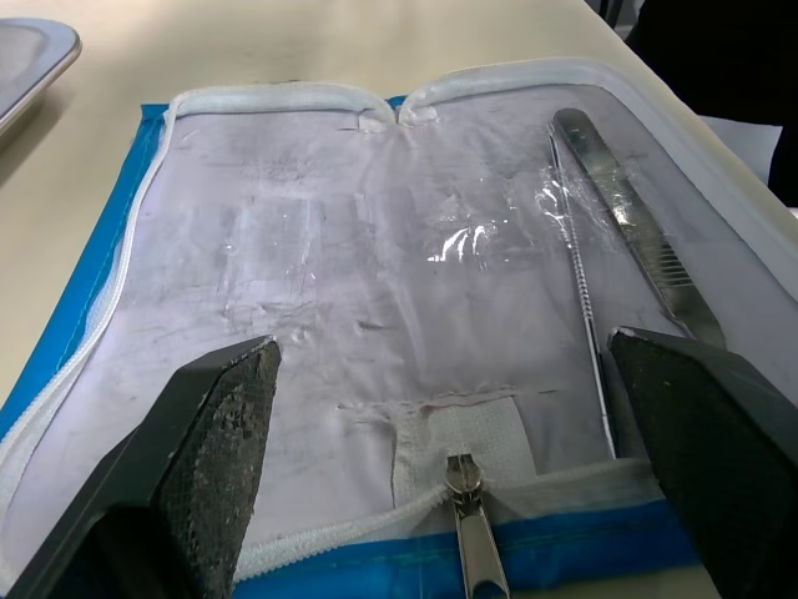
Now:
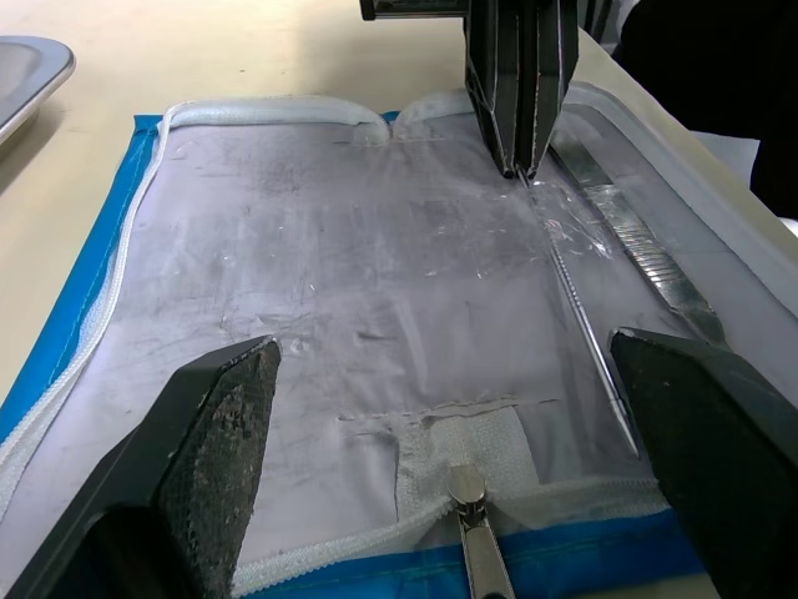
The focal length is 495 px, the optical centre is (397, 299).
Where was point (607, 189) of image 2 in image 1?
[614, 174]
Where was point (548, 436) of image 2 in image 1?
[545, 426]
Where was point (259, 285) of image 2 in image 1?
[262, 273]
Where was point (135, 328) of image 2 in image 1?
[140, 316]
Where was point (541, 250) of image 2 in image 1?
[545, 239]
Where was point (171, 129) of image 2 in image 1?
[177, 118]
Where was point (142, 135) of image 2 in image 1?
[149, 124]
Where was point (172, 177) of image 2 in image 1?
[178, 165]
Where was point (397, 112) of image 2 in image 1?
[403, 97]
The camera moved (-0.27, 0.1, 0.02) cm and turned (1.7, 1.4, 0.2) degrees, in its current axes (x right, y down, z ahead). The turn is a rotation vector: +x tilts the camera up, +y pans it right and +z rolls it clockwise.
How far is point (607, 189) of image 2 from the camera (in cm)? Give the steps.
Same point in image 1: (614, 174)
Lens distortion: small
Corrected for the turn = (614, 174) rotated by (-1.7, -1.4, -0.2) degrees = (598, 190)
Disparity in x = 598 − 607 = -9 px, too small to triangulate
Depth ≈ 14.7 cm
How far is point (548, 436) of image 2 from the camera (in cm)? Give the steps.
Same point in image 1: (545, 426)
Lens distortion: small
Corrected for the turn = (545, 426) rotated by (-1.7, -1.4, -0.2) degrees = (534, 440)
Disparity in x = 534 − 548 = -14 px
Pixels from centre = 534 − 397 = 137 px
Depth = (focal length × move right − pixels from centre × move ahead) / disparity = (495 × (-0.27) − 137 × 0.02) / (-14) = (-133.65 − 2.74) / (-14) = -136.39 / (-14) = 9.7 cm
